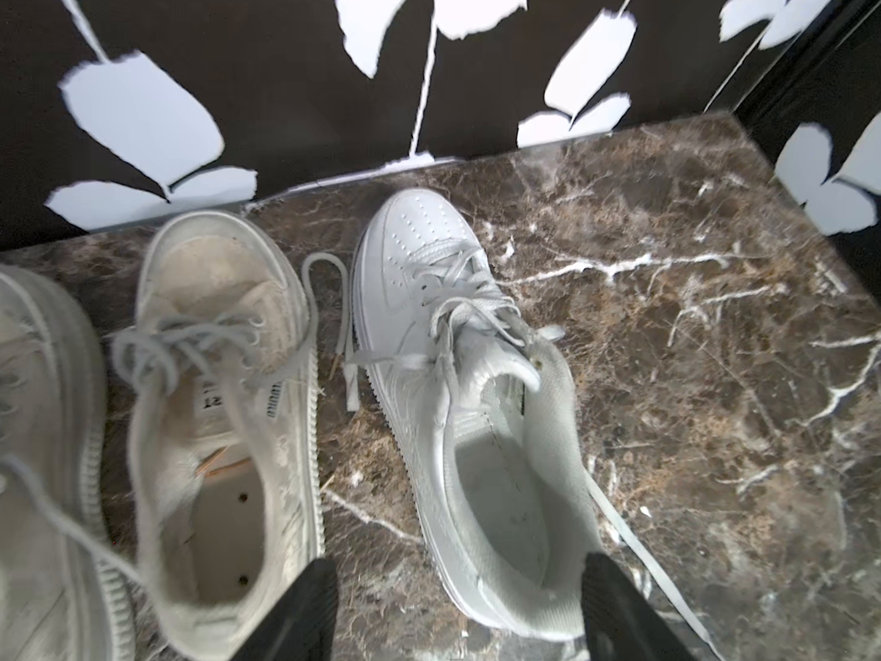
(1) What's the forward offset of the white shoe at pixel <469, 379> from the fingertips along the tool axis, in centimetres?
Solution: 10.0
